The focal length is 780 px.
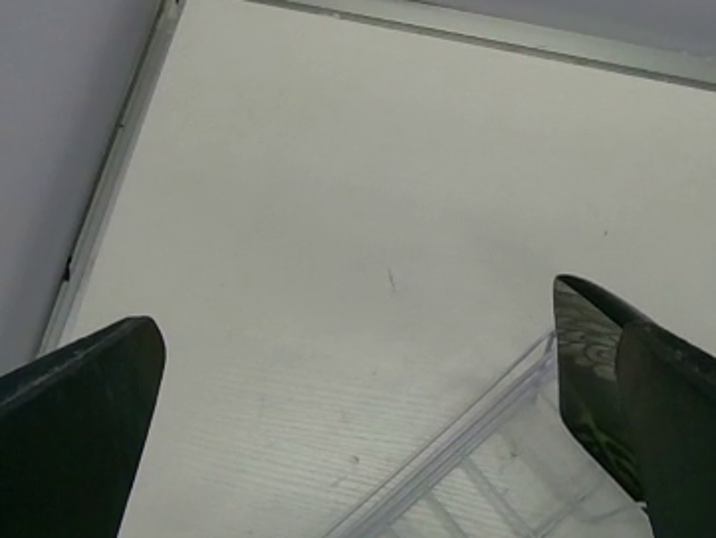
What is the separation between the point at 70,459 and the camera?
0.116 metres

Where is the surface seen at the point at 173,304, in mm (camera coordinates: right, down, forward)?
(-117, 23, 505)

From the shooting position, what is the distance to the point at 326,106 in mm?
546

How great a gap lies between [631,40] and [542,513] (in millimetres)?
348

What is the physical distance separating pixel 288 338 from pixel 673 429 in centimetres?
39.0

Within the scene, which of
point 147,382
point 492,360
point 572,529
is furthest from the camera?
point 492,360

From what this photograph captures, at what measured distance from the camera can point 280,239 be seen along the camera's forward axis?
517 millimetres

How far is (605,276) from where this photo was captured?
502 mm

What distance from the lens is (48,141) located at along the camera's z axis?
506 millimetres

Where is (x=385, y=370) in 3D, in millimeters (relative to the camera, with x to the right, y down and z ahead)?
(18, 63, 488)

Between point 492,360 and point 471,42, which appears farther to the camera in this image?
point 471,42

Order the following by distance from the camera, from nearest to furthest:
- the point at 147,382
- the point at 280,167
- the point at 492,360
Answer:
1. the point at 147,382
2. the point at 492,360
3. the point at 280,167

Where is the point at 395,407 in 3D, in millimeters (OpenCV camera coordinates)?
(24, 85, 480)

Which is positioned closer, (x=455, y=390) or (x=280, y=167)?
(x=455, y=390)

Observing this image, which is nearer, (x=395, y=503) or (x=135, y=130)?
(x=395, y=503)

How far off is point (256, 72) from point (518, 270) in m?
0.233

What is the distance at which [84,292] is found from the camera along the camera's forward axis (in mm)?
509

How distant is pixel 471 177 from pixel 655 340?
1.333 ft

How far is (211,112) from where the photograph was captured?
0.547 m

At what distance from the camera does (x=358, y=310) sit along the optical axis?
0.500 meters

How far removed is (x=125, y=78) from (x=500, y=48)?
274 millimetres

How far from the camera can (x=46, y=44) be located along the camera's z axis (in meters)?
0.479

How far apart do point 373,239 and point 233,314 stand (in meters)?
0.103
